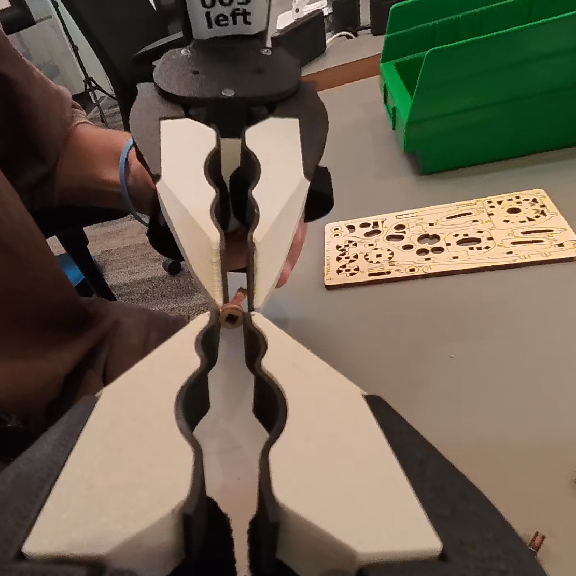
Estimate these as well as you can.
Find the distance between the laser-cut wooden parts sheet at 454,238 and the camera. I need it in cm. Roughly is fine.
Roughly 34 centimetres.
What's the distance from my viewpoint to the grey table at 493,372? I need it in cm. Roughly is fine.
I'd estimate 24 centimetres.
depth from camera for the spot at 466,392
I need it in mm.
Looks like 234 millimetres.
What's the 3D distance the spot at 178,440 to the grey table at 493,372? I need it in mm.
Looks like 212 millimetres.
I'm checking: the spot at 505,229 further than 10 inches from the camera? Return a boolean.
true
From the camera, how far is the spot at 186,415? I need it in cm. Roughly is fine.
Somewhere near 9 centimetres.
